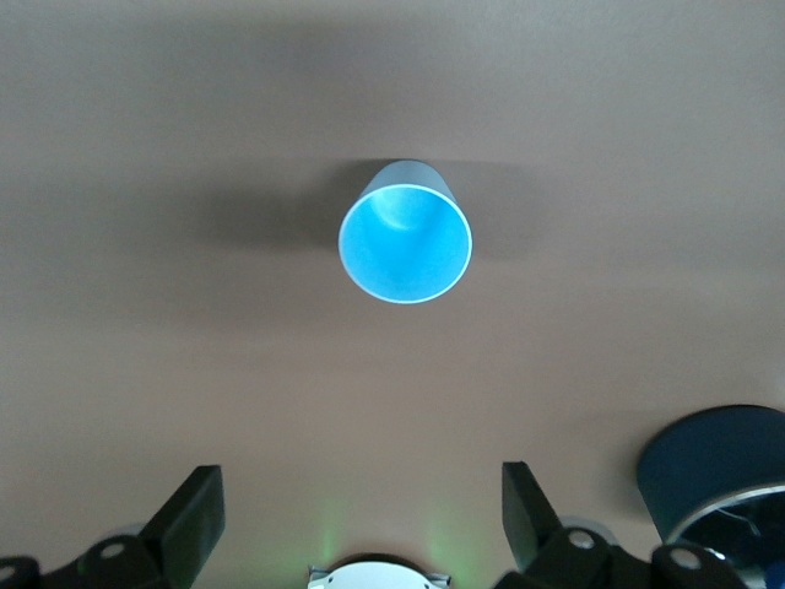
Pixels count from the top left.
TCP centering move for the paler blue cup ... 0.020 metres to the right, 0.080 metres up.
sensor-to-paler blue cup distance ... 0.358 metres.
